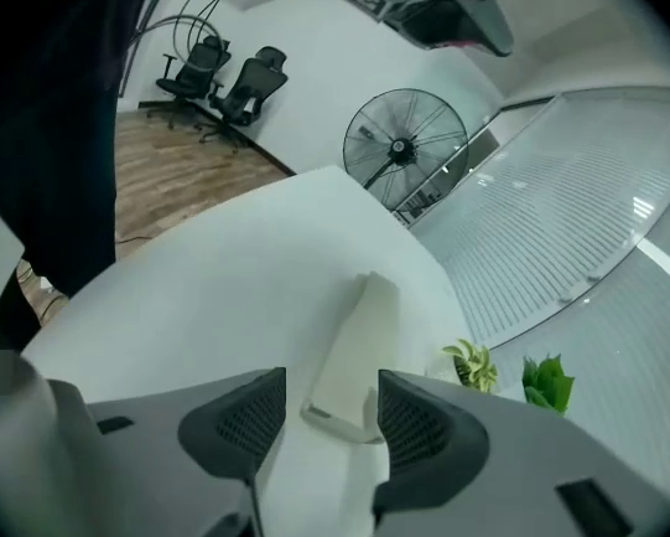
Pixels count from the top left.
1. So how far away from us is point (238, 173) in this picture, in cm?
Approx. 177.8 centimetres.
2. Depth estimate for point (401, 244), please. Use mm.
Approx. 516 millimetres.
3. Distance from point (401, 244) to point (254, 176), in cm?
Approx. 201.1 centimetres.
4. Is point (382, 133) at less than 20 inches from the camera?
No.
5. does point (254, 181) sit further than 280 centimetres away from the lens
No.
